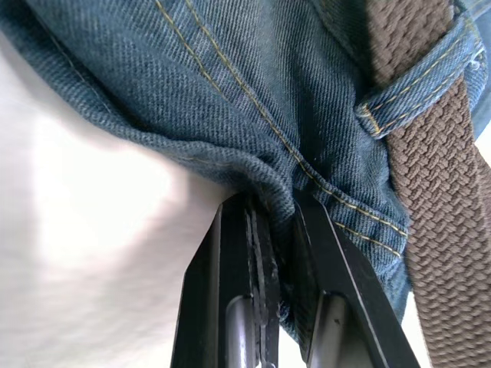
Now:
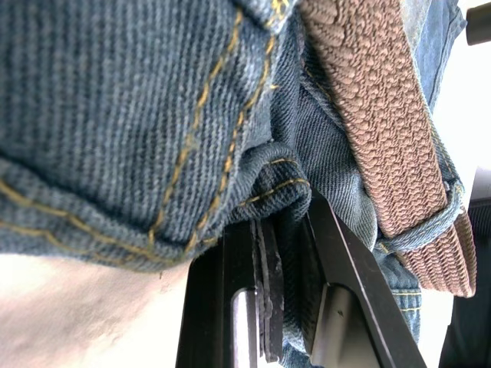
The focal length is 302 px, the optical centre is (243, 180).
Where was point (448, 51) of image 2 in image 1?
out of view
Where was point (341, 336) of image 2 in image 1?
on the gripper
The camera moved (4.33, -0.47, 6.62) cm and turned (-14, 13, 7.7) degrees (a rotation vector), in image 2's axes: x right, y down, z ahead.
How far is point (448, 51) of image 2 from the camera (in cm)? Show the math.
Same point in image 1: out of view, so can't triangulate
Estimated depth ≈ 27.5 cm
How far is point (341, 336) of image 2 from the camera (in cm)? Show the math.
Same point in image 1: it moves with the camera, so can't triangulate
Estimated depth ≈ 6.1 cm
